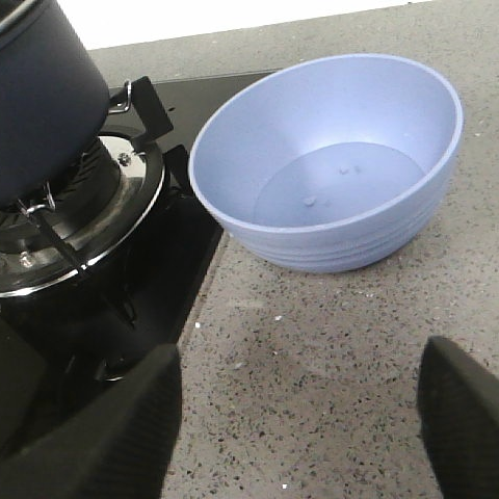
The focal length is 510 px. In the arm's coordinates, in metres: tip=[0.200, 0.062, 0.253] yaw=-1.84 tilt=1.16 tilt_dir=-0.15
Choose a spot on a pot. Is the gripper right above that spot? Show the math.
Pot: at (37, 90)
Going straight down, the gripper lands: below the image
Offset right in the image ≈ -0.153 m
Offset up in the image ≈ 0.210 m
Image right, in the arm's axes = (cos(yaw), sin(yaw)) = (cos(-1.84), sin(-1.84)) = (-0.266, -0.964)
Image up, in the arm's axes = (-sin(yaw), cos(yaw)) = (0.964, -0.266)
Move = offset right * image right + offset up * image up = -0.153 * (-0.266, -0.964) + 0.210 * (0.964, -0.266) = (0.243, 0.092) m
Goal = tip + move = (0.200, 0.062) + (0.243, 0.092) = (0.443, 0.154) m
Length of the move = sqrt(0.243^2 + 0.092^2) = 0.260 m
Lined up (within 0.02 m)? 0.260 >= 0.02, so no
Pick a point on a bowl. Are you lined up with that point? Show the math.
Bowl: at (322, 165)
Going straight down, the gripper lands: below the image
Offset right in the image ≈ -0.012 m
Offset up in the image ≈ 0.221 m
Image right, in the arm's axes = (cos(yaw), sin(yaw)) = (cos(-1.84), sin(-1.84)) = (-0.266, -0.964)
Image up, in the arm's axes = (-sin(yaw), cos(yaw)) = (0.964, -0.266)
Move = offset right * image right + offset up * image up = -0.012 * (-0.266, -0.964) + 0.221 * (0.964, -0.266) = (0.216, -0.047) m
Goal = tip + move = (0.200, 0.062) + (0.216, -0.047) = (0.416, 0.015) m
Length of the move = sqrt(0.216^2 + (-0.047)^2) = 0.221 m
Lined up (within 0.02 m)? 0.221 >= 0.02, so no
